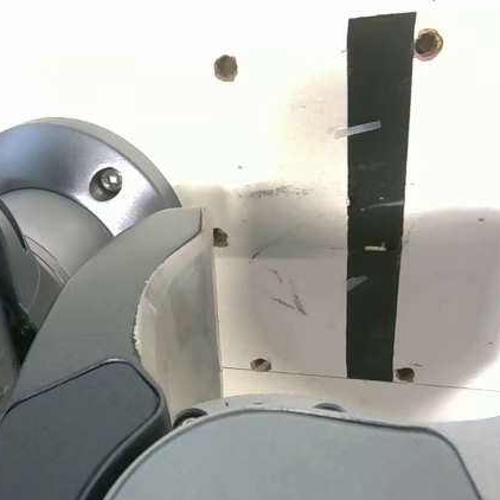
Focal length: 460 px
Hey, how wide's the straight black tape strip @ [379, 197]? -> roughly 20mm
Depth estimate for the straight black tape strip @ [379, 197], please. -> roughly 172mm
